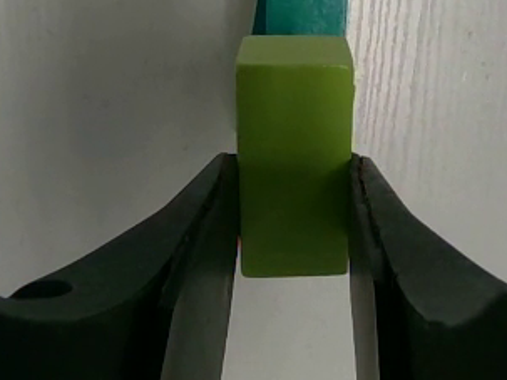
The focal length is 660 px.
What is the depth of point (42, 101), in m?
0.27
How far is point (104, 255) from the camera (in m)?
0.09
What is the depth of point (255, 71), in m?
0.13
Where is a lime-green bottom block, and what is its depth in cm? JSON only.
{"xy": [295, 81], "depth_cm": 13.2}
